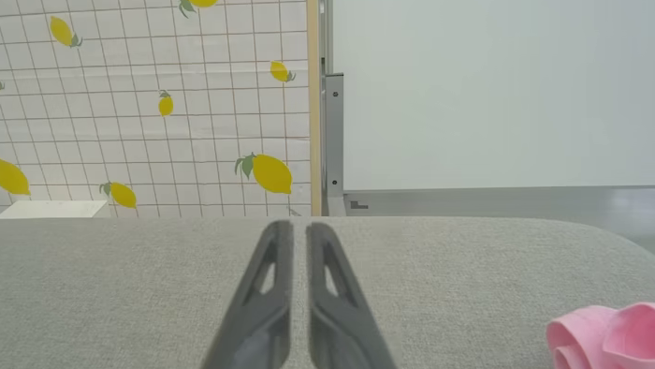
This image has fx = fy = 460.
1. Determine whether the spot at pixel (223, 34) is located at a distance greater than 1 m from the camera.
nope
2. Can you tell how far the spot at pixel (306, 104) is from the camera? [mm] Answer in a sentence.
From where the picture was taken, the spot at pixel (306, 104) is about 895 mm away.
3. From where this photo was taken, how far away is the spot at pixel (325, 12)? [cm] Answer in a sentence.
The distance from the camera to the spot at pixel (325, 12) is 88.3 cm.
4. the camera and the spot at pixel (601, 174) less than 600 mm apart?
nope
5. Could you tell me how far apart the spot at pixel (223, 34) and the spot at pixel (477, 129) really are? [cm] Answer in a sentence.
The real-world distance between the spot at pixel (223, 34) and the spot at pixel (477, 129) is approximately 59.0 cm.
